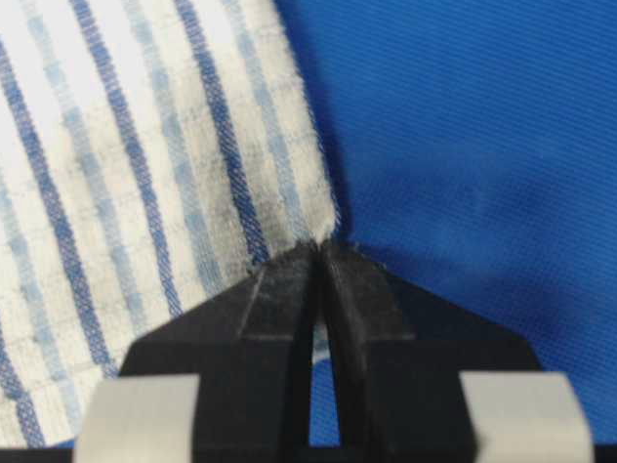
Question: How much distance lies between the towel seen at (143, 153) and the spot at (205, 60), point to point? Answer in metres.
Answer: 0.029 m

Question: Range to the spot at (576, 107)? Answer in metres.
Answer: 0.140 m

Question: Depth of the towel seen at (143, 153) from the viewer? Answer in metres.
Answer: 0.160 m

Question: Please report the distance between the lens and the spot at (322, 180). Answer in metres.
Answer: 0.162 m

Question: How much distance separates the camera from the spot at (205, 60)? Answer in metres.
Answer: 0.162 m

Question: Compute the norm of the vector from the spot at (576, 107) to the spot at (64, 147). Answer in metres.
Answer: 0.122 m

